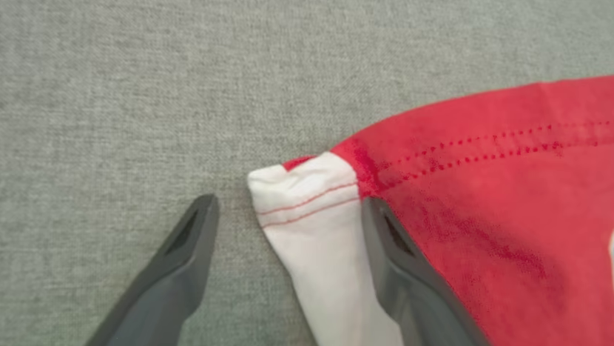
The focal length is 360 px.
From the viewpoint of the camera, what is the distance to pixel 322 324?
0.100 meters

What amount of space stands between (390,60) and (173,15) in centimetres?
8.2

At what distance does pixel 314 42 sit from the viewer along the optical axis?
0.135 metres

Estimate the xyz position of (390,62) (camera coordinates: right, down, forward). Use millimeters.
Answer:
(32, -43, 145)

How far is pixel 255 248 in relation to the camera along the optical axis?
0.338ft

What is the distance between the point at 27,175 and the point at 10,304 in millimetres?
33

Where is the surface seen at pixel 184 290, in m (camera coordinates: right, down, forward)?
(-0.027, 0.026, 0.077)

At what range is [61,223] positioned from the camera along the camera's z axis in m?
0.087

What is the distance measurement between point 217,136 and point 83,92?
0.132 ft

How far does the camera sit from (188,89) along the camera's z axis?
11.2 cm

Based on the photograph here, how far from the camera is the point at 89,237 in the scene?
8.9 cm

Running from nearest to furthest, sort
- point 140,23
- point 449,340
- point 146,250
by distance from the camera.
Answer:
point 449,340 < point 146,250 < point 140,23

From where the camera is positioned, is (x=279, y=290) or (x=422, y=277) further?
(x=279, y=290)

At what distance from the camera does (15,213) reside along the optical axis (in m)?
0.084

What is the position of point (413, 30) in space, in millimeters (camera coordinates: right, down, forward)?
(44, -60, 156)

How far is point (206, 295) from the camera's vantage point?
94 mm

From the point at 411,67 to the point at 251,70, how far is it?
0.216ft

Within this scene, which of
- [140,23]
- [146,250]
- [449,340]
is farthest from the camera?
[140,23]

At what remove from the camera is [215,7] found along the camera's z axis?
0.126 meters

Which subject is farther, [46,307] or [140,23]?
[140,23]

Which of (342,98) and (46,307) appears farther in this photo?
(342,98)

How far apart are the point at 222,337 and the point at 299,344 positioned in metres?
0.022

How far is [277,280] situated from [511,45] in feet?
0.512
